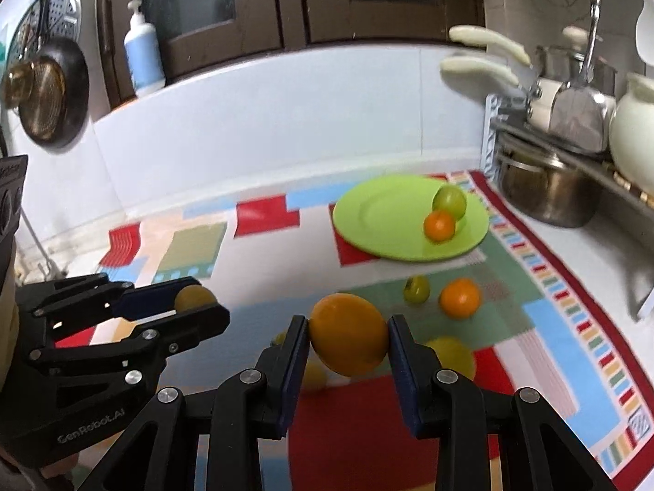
Query: If a text caption were centered exactly between the orange at (349, 337) and the soap dispenser at (148, 48), on which side of the caption would the orange at (349, 337) be: left or right?
Result: right
Query: If a strip of tape covers one side edge of the picture far enough to hide the orange at (349, 337) but not the green apple at (449, 198), which edge is it on: left or right?
Result: left
Query: Which direction, right or left as seen by the camera, moves the soap dispenser at (148, 48) horizontally farther from the green apple at (449, 198)?
Result: left
Query: If a grayscale depth render shows close things white and distant things black, which would be blacker, the green apple at (449, 198) or the orange at (349, 337)?
Result: the green apple
